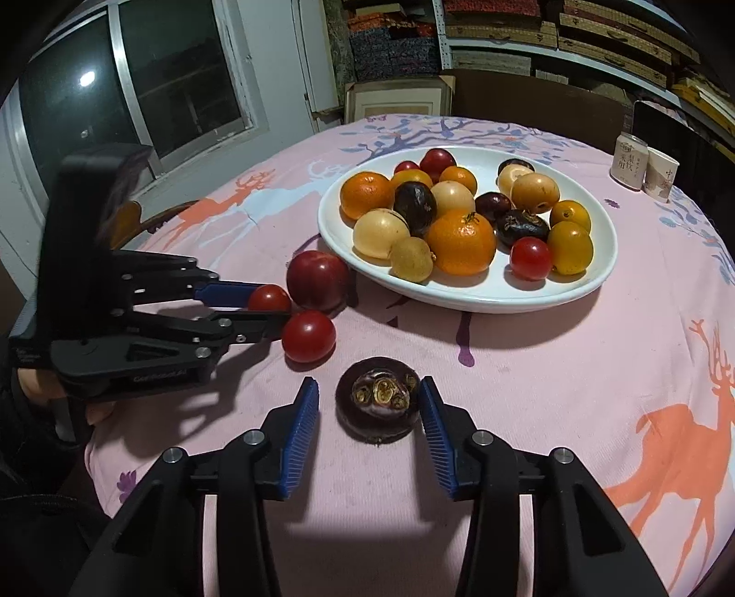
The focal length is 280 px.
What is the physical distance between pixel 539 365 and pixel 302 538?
0.501 feet

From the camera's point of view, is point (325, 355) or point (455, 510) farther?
point (325, 355)

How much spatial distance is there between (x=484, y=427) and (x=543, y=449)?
3.3cm

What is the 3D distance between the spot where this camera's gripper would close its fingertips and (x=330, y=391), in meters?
0.030

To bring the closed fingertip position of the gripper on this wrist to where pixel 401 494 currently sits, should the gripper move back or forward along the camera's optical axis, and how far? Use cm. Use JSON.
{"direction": "back", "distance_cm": 2.2}

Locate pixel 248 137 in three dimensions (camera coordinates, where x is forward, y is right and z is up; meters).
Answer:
(1.112, -0.598, 0.870)

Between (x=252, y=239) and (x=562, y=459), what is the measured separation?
297 mm

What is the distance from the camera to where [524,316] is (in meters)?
0.162

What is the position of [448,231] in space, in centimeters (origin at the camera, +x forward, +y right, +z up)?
(16.4, 4.8, 5.0)

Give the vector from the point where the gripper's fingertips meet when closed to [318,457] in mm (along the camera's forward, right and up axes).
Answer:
(-5, -26, -34)

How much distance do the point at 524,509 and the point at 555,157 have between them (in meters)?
0.503

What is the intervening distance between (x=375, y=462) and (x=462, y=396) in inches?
2.18

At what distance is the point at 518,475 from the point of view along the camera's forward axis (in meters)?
0.061

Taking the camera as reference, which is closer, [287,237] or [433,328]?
[433,328]

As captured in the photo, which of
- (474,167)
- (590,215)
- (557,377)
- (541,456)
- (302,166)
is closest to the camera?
(541,456)

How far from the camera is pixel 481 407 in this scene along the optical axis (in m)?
0.130

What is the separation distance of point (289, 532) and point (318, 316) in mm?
116

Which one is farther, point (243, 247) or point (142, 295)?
point (243, 247)

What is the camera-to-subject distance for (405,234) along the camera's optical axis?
187 mm

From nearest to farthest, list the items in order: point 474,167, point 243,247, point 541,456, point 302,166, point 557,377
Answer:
point 541,456
point 557,377
point 243,247
point 474,167
point 302,166

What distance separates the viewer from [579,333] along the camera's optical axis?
14.6 centimetres

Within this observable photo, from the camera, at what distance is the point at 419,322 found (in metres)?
0.170

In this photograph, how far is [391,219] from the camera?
0.602 ft

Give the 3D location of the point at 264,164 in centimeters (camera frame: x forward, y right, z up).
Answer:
(43.1, -18.7, 26.6)

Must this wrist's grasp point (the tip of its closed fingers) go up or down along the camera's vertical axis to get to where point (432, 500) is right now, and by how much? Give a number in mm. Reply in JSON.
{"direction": "down", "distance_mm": 46}

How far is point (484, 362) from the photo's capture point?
14.6 cm

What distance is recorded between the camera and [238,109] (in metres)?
1.047
